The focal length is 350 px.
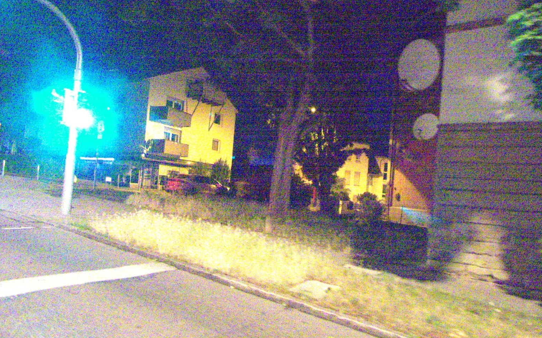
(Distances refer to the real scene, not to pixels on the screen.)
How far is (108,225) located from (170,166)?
25495 millimetres

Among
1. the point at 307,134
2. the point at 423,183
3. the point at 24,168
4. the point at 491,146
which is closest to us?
the point at 491,146

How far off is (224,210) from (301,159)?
397 inches

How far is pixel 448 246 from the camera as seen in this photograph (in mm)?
6609

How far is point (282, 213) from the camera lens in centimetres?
1177

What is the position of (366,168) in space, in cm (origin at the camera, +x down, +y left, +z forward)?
(-5, -1166, 4167)

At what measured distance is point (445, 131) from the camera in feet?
22.8

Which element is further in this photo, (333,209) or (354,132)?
(354,132)

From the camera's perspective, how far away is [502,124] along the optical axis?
6329 mm

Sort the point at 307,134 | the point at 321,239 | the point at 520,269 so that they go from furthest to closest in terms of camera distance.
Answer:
1. the point at 307,134
2. the point at 321,239
3. the point at 520,269

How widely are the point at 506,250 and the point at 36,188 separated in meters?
17.8

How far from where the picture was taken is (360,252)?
8.18m

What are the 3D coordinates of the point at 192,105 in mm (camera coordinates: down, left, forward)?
(-5806, 7396, 34130)

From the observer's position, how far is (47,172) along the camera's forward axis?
85.7 feet

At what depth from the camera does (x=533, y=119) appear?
241 inches

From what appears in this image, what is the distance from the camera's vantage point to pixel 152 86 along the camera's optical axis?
30598mm

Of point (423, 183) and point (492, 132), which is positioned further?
point (423, 183)

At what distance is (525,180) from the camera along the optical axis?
605cm

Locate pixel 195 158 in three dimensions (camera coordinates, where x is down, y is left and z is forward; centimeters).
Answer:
(-97, 726, 3454)

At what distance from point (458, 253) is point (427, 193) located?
1324 cm

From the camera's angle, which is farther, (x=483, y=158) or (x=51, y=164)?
(x=51, y=164)

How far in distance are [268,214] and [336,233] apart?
252 centimetres

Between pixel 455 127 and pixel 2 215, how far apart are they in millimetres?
10564
